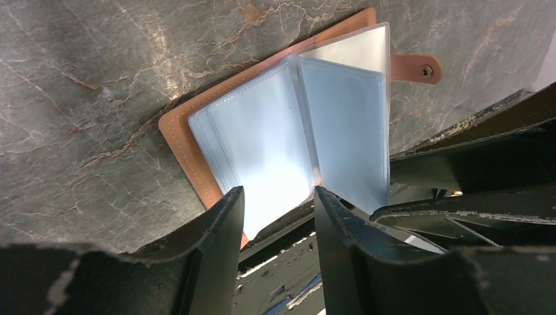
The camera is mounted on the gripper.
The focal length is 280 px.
distance camera the spot at x=109, y=140
I need it in cm. Answer: About 12.3 centimeters.
Compare the depth of the spot at x=35, y=161 and the holder seen at x=181, y=140; which is closer to the camera? Answer: The spot at x=35, y=161.
What is the range offset of the spot at x=510, y=88 behind the spot at x=512, y=195? I need it in cm. Answer: About 32.6 centimeters.
